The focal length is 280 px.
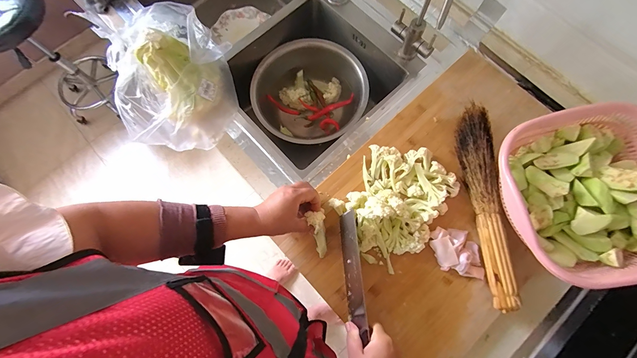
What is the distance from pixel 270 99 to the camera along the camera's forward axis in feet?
2.51

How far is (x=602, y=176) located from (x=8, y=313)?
2.216 ft

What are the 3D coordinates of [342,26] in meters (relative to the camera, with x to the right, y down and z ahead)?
(0.060, -0.381, 0.703)

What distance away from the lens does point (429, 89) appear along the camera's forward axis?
606mm

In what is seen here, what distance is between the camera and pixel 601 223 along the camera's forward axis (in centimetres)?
41.2

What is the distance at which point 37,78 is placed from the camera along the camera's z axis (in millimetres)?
1479

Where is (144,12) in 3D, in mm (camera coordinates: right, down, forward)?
(-327, -312, 529)

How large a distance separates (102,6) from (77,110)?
0.97m

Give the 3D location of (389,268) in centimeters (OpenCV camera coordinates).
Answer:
(12.9, 16.1, 50.9)

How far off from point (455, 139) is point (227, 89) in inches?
18.77

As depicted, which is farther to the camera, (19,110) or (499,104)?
(19,110)

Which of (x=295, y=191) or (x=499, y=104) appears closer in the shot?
(x=295, y=191)

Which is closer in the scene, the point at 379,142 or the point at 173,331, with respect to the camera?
the point at 173,331

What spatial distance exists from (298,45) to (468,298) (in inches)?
26.56

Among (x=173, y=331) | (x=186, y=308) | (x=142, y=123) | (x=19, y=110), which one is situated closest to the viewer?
(x=173, y=331)

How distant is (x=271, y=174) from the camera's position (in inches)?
23.10

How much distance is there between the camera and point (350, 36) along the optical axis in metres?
0.71

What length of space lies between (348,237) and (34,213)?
0.39 meters

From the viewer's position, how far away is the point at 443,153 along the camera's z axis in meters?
0.56

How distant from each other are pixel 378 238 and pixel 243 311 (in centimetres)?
27.8

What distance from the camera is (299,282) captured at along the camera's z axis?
1229mm

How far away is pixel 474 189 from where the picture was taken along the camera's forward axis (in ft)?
1.72

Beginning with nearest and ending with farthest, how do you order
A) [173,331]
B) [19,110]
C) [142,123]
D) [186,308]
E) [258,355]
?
[173,331]
[186,308]
[258,355]
[142,123]
[19,110]
